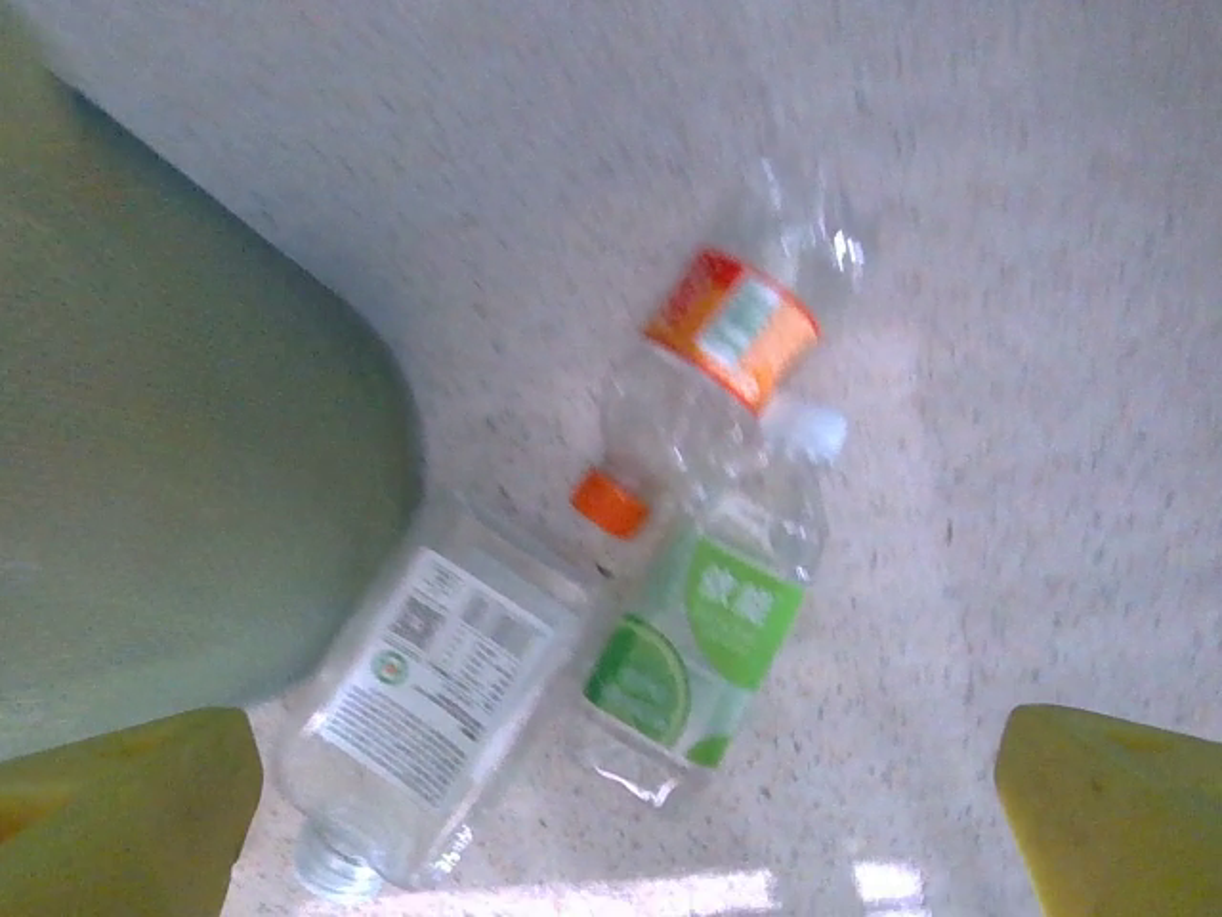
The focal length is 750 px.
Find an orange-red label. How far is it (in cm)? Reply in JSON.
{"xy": [728, 319], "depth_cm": 27.0}
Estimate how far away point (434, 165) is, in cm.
35.4
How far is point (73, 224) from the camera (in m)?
0.15
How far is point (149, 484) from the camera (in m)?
0.17
